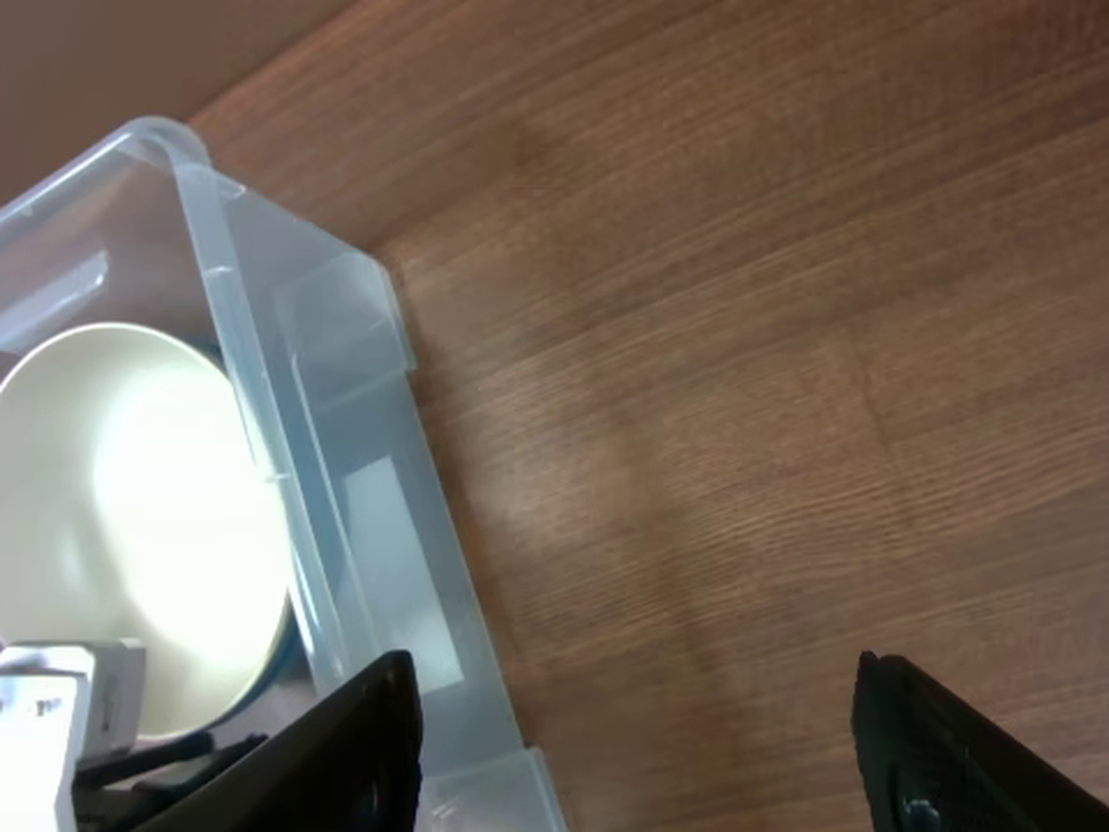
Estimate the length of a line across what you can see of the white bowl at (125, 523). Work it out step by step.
Physical span ≈ 20.0 cm
Edges: (44, 346), (205, 724)
Apparent span = √((205 − 44)² + (724 − 346)²) = 411 px
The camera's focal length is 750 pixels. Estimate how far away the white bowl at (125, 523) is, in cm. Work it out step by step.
Depth = focal length × physical span ÷ apparent span = 750 × 20.0 ÷ 411 = 36.5 cm
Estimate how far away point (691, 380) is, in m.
0.35
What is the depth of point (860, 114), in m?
0.34
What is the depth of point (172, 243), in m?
0.33
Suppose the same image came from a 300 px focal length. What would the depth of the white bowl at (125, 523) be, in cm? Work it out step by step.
Depth = focal length × physical span ÷ apparent span = 300 × 20.0 ÷ 411 = 14.6 cm
